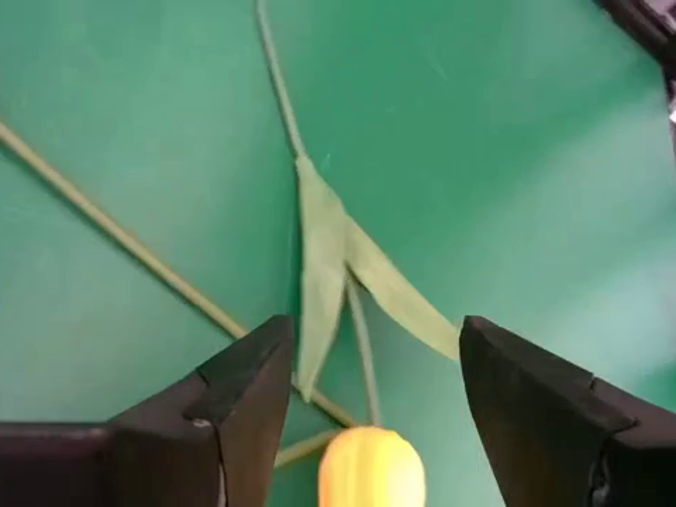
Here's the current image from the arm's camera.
As seen in the photo, which lies farther from the camera: the point at (613, 58) or the artificial tulip at (364, 471)?
Answer: the point at (613, 58)
Could you estimate how far the point at (278, 72) is from the camera?
Answer: 214 mm
What is the distance between the camera and the point at (89, 402)?
Answer: 123 mm
The point at (551, 485) or the point at (189, 149): which one is nearer the camera?
Answer: the point at (551, 485)
Using depth, how far is the artificial tulip at (364, 471) from the point at (613, 58)?
Answer: 522 mm
